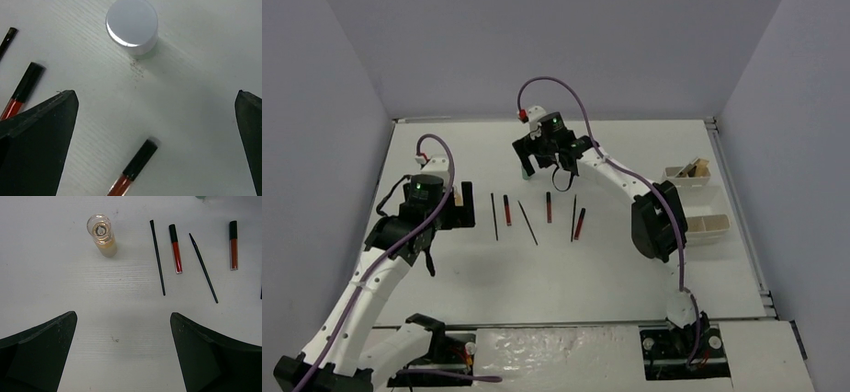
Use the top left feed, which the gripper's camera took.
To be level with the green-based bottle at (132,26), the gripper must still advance three centimetres.
